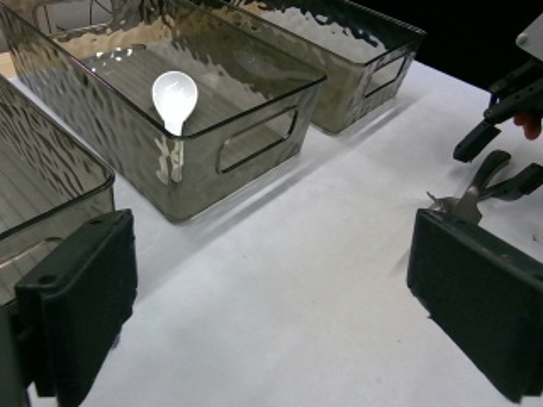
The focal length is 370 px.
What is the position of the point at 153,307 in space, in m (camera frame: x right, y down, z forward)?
(-0.070, 0.061, 0.211)

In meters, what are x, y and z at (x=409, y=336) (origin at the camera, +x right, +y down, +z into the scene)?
(0.085, 0.082, 0.233)

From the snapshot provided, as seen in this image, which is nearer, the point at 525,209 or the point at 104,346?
the point at 104,346

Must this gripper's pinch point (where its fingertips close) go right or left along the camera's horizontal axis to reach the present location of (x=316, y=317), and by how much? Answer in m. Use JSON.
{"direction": "right", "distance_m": 0.025}

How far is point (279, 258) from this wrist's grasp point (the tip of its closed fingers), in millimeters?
145

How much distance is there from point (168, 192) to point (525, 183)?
0.281 meters

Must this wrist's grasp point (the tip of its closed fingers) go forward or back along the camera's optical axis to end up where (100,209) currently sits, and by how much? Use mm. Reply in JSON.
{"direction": "forward", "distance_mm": 62}

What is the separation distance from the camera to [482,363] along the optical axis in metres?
0.078

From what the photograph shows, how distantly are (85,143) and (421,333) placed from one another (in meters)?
0.289

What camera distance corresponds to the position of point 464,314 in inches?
3.24

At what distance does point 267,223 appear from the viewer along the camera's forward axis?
0.906 feet

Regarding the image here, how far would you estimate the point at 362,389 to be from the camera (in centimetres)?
20.4

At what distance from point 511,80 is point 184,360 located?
13.35 inches

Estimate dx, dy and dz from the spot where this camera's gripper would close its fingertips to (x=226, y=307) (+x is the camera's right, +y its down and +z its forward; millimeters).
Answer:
(-29, 57, 108)

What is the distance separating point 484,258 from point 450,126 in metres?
0.407

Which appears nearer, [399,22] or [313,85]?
[313,85]

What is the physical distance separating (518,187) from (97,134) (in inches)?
13.34

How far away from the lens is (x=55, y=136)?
199 millimetres

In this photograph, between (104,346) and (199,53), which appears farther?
(199,53)

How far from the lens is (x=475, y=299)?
0.259 ft

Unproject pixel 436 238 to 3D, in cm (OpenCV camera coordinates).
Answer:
(3.9, 0.8, 8.9)

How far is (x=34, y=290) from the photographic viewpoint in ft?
0.194

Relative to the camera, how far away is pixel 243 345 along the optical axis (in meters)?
0.207

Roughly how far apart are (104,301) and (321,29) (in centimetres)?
49.1

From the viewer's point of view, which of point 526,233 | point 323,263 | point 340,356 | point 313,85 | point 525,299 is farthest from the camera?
point 526,233

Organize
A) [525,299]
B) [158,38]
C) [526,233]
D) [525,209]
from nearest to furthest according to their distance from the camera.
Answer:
[525,299] → [526,233] → [525,209] → [158,38]

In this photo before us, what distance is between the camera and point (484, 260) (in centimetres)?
7.7
